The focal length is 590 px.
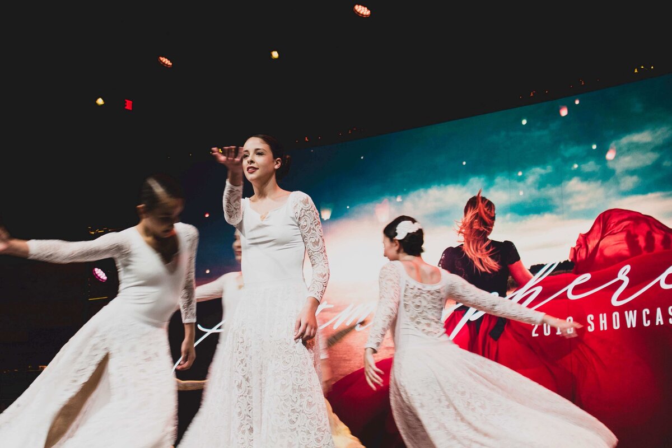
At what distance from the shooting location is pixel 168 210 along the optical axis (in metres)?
2.43

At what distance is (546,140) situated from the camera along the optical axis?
4570mm

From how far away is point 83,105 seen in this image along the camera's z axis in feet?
19.2

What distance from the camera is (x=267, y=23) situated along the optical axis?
5.06 metres

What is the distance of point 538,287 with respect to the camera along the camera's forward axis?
447 centimetres

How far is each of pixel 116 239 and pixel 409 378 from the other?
176cm

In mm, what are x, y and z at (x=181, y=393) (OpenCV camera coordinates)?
(-1504, 1651, 5750)

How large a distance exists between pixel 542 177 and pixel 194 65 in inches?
132

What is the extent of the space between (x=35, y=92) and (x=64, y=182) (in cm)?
106

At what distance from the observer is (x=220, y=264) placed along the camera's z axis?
5984mm

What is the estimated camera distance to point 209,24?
5.14 metres

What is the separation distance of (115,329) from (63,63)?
3956 mm

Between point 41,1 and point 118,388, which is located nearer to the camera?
point 118,388

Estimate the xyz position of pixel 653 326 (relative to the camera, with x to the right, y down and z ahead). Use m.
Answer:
(2.17, 0.70, 4.03)

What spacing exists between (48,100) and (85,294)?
203 cm

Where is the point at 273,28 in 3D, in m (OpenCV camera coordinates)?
(-0.55, -1.69, 5.11)

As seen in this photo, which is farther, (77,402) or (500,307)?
(500,307)

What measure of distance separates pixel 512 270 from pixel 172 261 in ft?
9.71

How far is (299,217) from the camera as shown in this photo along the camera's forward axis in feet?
7.39

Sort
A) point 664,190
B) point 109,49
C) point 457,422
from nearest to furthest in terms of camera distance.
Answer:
point 457,422, point 664,190, point 109,49

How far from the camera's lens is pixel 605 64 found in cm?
436

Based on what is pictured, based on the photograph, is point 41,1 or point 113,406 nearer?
point 113,406

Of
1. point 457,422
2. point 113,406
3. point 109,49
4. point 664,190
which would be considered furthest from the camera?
point 109,49
